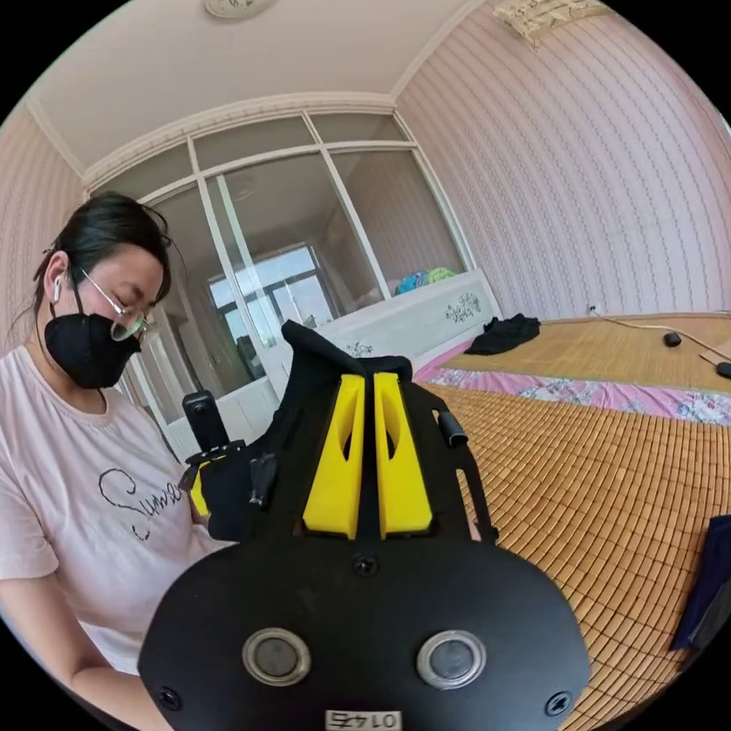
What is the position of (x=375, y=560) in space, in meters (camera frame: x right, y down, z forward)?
(0.002, 0.043, 0.044)

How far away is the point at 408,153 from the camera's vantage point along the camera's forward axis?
2.043 m

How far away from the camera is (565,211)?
49.37 inches

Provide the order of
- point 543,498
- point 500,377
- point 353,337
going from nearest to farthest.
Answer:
point 543,498 → point 500,377 → point 353,337

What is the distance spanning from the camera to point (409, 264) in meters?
2.266

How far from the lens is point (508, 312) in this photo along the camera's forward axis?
216.5cm

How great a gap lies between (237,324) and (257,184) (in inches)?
49.99

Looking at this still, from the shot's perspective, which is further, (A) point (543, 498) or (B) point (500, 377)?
(B) point (500, 377)

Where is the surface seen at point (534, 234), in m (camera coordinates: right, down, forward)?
(1.383, -1.095, 1.580)

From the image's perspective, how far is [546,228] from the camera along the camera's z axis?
1466mm

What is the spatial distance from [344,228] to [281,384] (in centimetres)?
142.8

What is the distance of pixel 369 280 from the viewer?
80.23 inches

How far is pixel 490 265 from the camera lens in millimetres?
2104

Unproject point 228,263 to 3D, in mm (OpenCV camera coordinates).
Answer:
(-1085, -808, 1686)

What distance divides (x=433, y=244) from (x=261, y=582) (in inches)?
104.68

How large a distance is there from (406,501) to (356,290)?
6.997 feet

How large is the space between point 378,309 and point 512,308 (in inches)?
53.42

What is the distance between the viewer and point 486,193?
1.735 metres

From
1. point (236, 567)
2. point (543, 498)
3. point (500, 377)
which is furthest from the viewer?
point (500, 377)

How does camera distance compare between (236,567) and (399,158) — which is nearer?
(236,567)

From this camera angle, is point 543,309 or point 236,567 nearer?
point 236,567

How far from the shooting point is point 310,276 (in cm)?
201.6

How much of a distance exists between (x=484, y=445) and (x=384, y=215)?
2.156 meters
